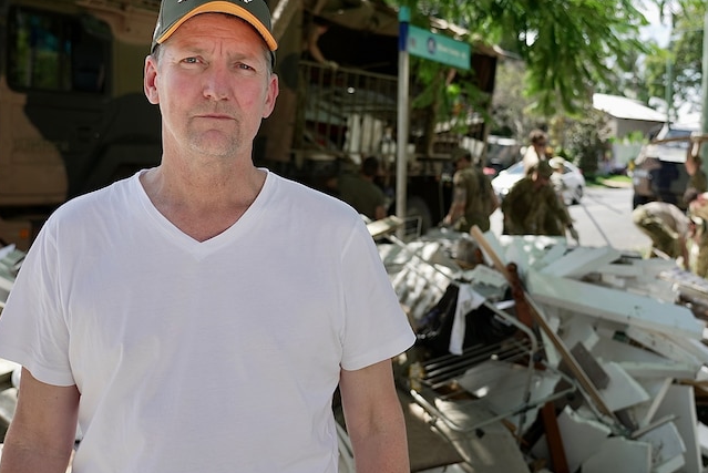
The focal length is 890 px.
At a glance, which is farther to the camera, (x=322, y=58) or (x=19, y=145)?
(x=322, y=58)

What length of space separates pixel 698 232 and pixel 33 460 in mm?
10307

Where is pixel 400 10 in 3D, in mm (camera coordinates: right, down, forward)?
(312, -1511, 5953)

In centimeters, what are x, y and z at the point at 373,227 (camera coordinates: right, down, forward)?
(12, -5, 549)

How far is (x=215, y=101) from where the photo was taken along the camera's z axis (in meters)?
1.74

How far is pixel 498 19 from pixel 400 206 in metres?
1.78

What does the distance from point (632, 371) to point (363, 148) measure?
5813 mm

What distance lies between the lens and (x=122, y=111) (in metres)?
7.84

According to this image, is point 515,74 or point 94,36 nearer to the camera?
point 94,36

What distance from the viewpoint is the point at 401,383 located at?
4.49 metres

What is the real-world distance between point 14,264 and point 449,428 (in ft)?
8.68

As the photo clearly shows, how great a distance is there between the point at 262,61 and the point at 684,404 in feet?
14.0

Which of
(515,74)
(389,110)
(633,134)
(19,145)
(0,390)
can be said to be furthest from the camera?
(515,74)

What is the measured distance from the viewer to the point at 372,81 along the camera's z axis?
419 inches

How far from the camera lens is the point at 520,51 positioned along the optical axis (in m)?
5.95

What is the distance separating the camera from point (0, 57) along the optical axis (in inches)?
273

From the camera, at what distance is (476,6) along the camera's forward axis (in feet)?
18.6

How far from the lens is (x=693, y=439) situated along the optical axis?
514 cm

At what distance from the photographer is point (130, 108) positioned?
7879 mm

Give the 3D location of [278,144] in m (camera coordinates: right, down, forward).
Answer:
(-0.78, -0.95, 9.24)

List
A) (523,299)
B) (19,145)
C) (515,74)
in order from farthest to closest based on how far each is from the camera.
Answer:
(515,74) > (19,145) > (523,299)

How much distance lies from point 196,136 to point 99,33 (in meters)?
6.35

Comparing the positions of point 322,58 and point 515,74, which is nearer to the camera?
point 322,58
